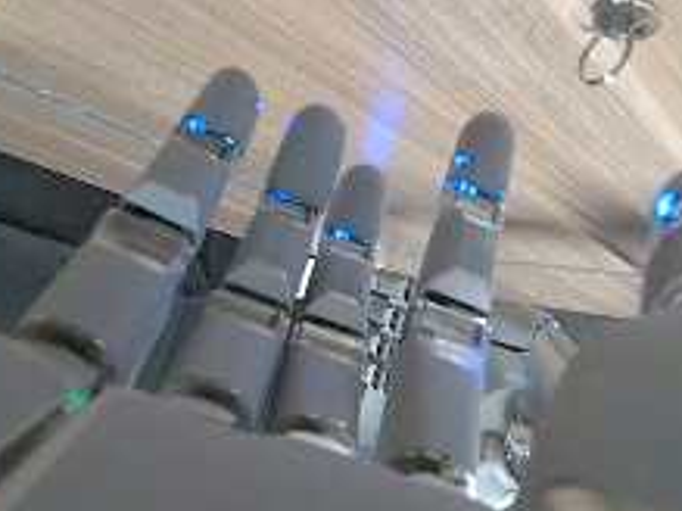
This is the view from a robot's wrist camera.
Question: Quick one: depth of the point at [157, 141]? I need it in m. No need to be exact. Reply in plain English.
Answer: Depth: 0.49 m.

Question: What depth does the camera see the key @ [615, 7] at? I need it in m. No need to be exact. Reply in plain English.
Answer: 0.18 m from the camera.

Question: Depth estimate for the point at [397, 104], please. I need it in m. No need to be exact. Reply in plain English.
Answer: Depth: 0.30 m.

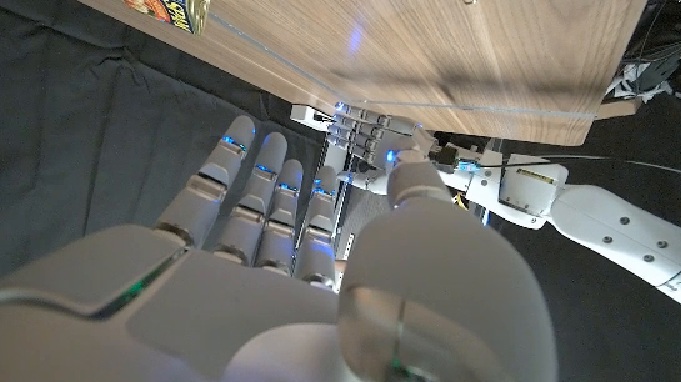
Question: Quick one: depth of the point at [189, 149]? I need it in m. No need to be exact. Reply in plain English.
Answer: Depth: 0.73 m.

Question: What depth does the camera see the point at [592, 312] at? I need it in m. No need to be exact. Reply in plain English.
Answer: 1.40 m from the camera.

Question: Depth estimate for the point at [86, 20], please. I need it in m. No need to be exact. Reply in plain English.
Answer: Depth: 0.51 m.

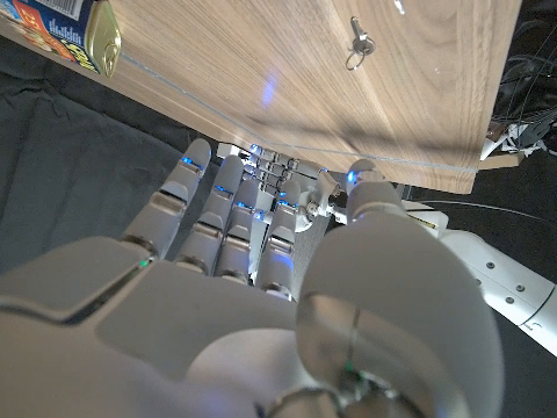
Question: Quick one: depth of the key @ [359, 44]? I need it in m. No need to be exact. Reply in plain English.
Answer: Depth: 0.22 m.

Question: What depth does the camera see the spam can @ [58, 26] at? I need it in m. No need to be exact. Reply in plain English.
Answer: 0.25 m from the camera.

Question: Depth estimate for the point at [537, 178], please. I need it in m. No need to be exact. Reply in plain English.
Answer: Depth: 1.47 m.

